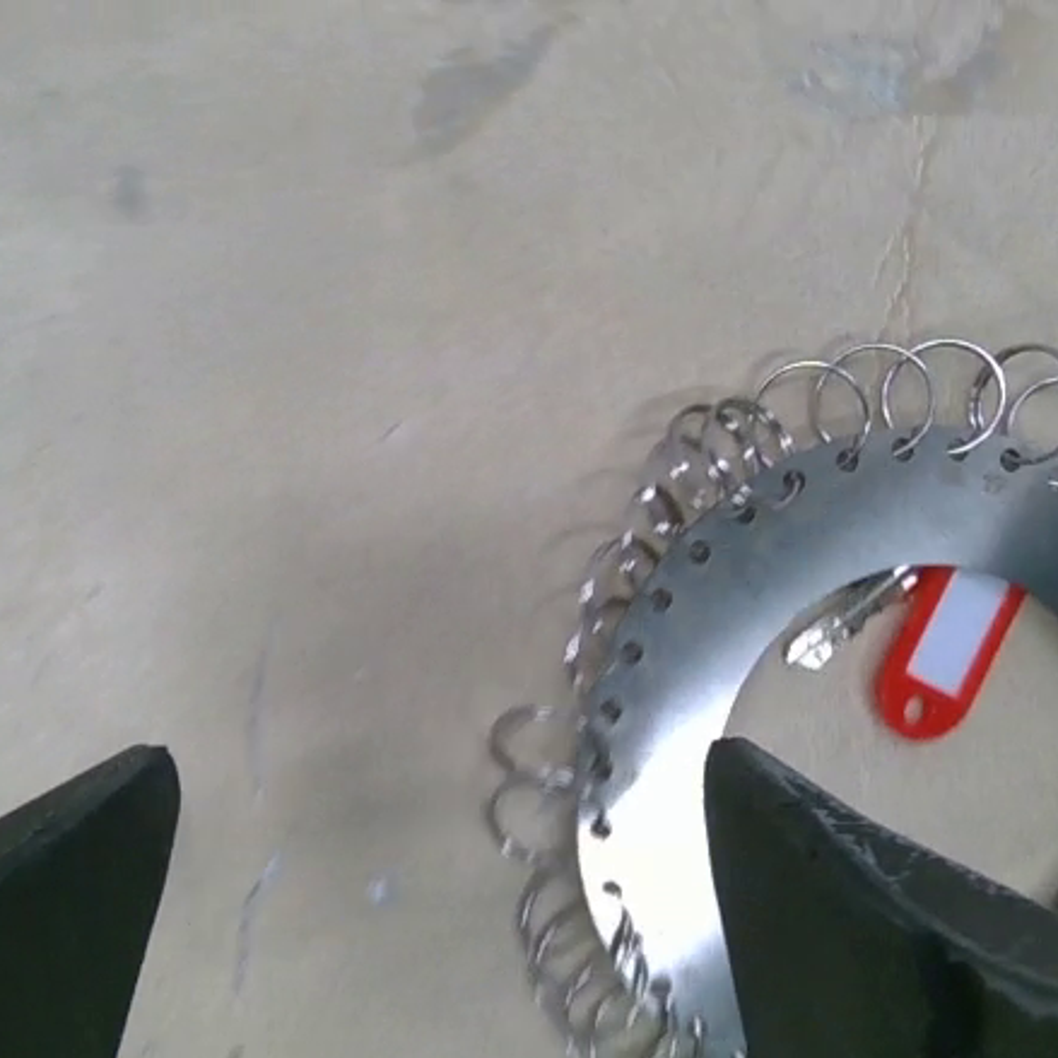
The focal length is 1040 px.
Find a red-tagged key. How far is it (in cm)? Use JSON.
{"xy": [965, 603], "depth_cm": 20.6}
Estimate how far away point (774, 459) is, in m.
0.202
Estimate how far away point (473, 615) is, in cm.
19.8
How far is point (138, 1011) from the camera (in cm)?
19.5
